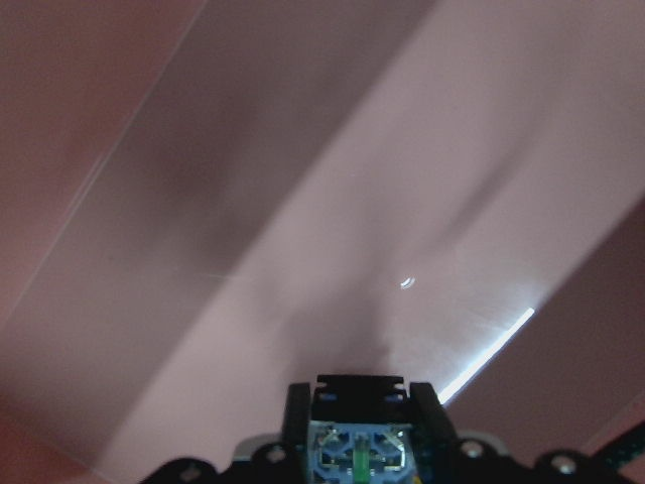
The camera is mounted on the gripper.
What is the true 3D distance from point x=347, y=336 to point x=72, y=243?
10.8 cm
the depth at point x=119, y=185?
16.6 cm
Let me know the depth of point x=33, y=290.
17.6 cm
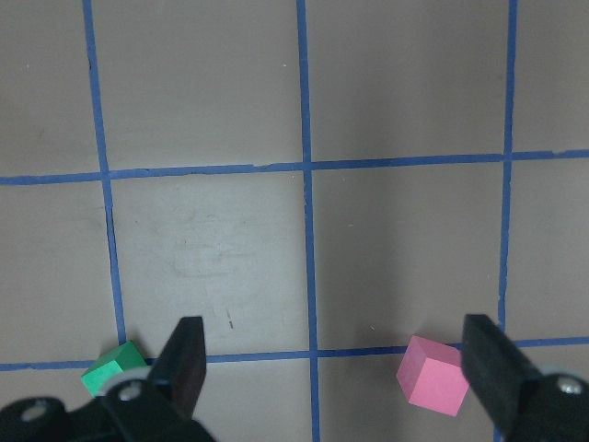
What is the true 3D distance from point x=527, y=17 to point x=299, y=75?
26.8 cm
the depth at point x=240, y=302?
53.4 cm
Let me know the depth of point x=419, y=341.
52.9 cm
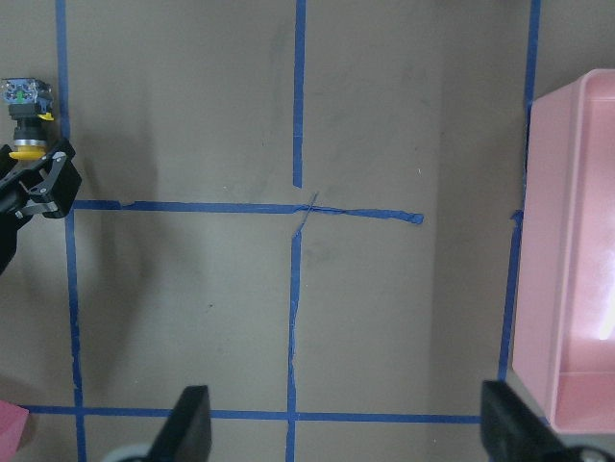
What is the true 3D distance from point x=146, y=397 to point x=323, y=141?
34.8 cm
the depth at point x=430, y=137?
46.2 cm
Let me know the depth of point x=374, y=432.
51.2 cm
